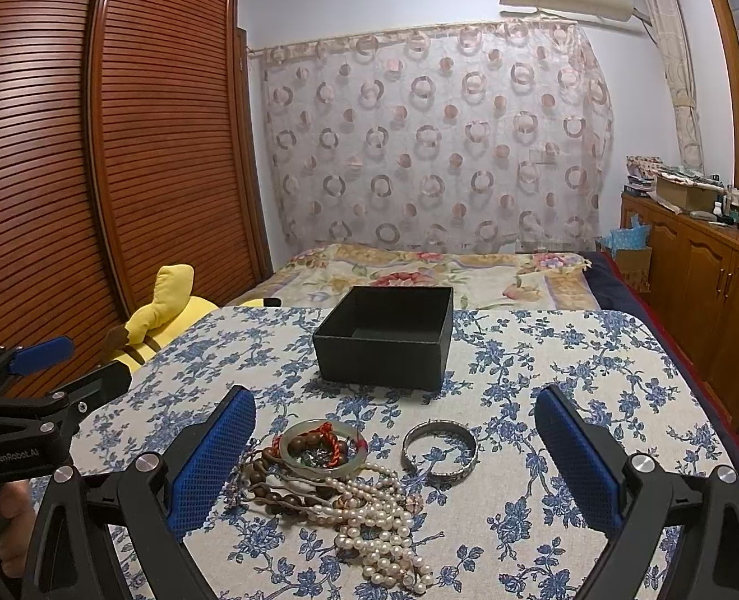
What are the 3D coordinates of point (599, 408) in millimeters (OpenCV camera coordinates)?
(210, 102, 256)

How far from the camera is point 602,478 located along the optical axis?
2.33 inches

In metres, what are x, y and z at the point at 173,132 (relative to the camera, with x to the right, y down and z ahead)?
(-0.674, -0.556, 0.931)

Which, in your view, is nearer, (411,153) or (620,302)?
(620,302)

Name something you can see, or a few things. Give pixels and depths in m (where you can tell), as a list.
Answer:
- pearl necklace (380,527)
- bed (431,275): 1.349 m
- silver bangle (440,449)
- blue-flowered tablecloth (537,364): 0.332 m
- pale jade bangle (323,449)
- wooden wardrobe (89,140)

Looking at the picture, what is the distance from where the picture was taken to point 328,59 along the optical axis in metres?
1.867

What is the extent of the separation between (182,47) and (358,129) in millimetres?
1342

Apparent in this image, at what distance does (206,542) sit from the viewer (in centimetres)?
18.7

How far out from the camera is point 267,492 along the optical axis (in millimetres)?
227

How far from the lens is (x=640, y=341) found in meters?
0.326

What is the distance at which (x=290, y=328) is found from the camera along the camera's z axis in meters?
0.480

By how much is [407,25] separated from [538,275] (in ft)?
5.783

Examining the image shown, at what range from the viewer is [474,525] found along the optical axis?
0.617 ft

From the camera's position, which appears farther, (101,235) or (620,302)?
(620,302)

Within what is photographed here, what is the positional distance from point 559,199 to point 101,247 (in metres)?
2.283

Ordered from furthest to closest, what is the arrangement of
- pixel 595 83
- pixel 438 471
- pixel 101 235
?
pixel 595 83
pixel 101 235
pixel 438 471

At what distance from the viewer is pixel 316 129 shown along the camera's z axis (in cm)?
208.7

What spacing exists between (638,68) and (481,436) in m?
2.505
